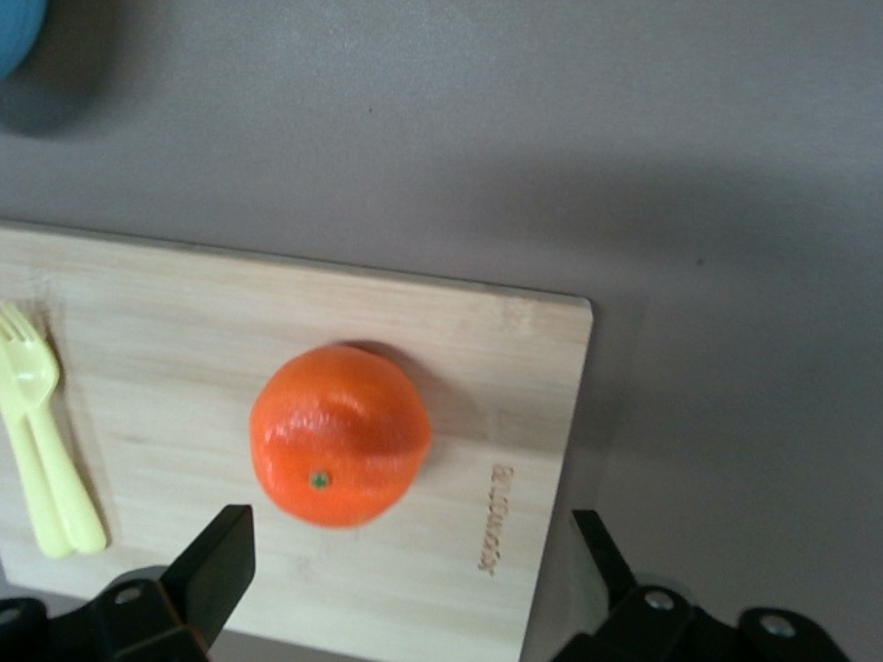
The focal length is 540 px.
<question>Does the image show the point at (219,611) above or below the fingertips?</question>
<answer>below</answer>
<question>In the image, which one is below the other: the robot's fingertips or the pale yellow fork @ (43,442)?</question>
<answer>the robot's fingertips</answer>
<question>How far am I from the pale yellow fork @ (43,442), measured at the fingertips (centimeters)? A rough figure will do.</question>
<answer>23 centimeters</answer>
